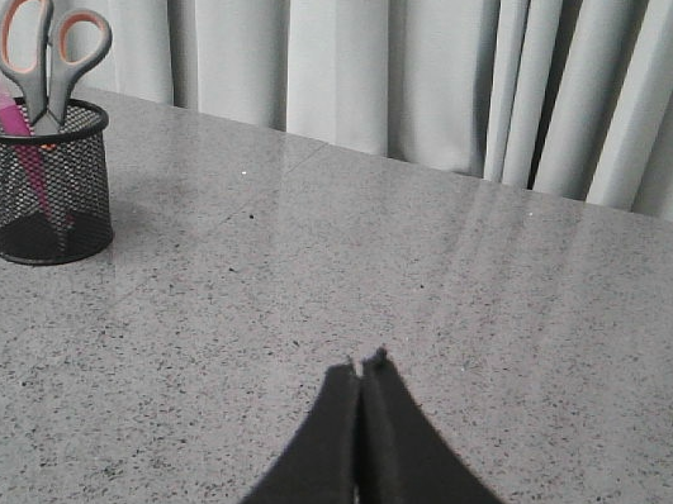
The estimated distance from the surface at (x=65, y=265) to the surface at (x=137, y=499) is 22.0 centimeters.
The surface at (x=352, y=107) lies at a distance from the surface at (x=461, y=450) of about 47.3 centimeters.
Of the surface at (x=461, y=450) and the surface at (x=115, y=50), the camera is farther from the surface at (x=115, y=50).
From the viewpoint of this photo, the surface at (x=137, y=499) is 29.5 centimeters away.
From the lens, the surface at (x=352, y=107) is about 71.9 centimeters away.
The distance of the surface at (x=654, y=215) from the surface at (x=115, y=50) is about 66.7 centimeters.
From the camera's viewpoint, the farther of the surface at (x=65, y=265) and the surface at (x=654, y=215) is the surface at (x=654, y=215).
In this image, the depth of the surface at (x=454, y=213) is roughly 60.4 centimeters.
